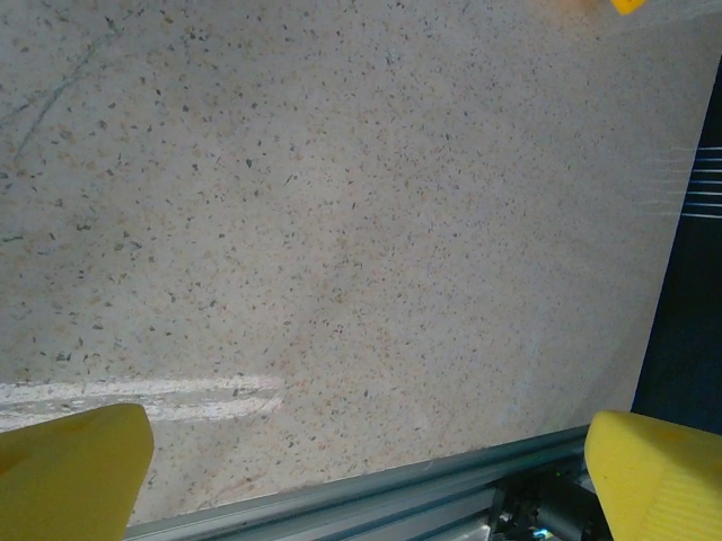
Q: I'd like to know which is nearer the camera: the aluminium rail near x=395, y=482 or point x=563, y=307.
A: That would be the aluminium rail near x=395, y=482.
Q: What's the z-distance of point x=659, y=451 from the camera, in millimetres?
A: Estimated at 71 millimetres.
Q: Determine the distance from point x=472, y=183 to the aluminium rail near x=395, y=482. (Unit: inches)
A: My estimate is 9.7 inches.
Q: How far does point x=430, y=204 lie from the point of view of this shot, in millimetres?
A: That's 318 millimetres.
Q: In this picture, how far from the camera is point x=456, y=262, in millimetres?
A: Close to 349 millimetres.
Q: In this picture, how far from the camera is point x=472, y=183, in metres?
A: Around 0.344 metres.
